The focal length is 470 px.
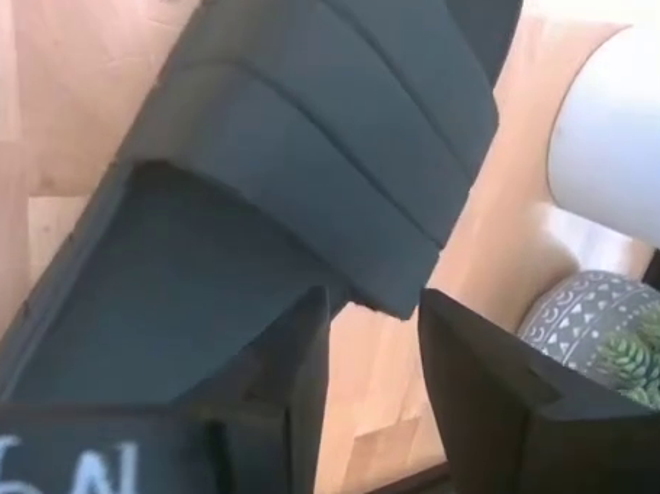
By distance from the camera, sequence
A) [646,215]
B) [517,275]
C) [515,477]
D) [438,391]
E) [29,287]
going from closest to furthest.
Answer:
[515,477]
[438,391]
[29,287]
[646,215]
[517,275]

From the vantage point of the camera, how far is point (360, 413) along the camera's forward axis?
0.254 meters

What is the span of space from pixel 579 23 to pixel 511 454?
22.2cm

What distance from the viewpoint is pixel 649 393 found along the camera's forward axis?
0.692 feet

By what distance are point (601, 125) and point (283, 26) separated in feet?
0.585

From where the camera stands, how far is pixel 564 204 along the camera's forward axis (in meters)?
0.247

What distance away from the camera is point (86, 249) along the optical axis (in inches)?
4.88

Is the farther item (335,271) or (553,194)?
(553,194)

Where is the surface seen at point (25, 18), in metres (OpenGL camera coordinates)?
(-0.078, 0.059, -0.120)

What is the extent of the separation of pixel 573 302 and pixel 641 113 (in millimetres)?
106

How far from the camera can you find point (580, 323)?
0.251 meters

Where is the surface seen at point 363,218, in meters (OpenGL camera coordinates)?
(0.009, 0.007, -0.121)

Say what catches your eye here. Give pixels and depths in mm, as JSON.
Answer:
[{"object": "strap", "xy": [331, 115], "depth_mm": 108}]

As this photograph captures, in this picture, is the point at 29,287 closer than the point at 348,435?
Yes

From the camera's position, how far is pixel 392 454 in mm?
285

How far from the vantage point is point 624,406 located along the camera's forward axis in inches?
2.43

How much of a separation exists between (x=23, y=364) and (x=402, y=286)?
0.345ft

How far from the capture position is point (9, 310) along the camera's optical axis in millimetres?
147
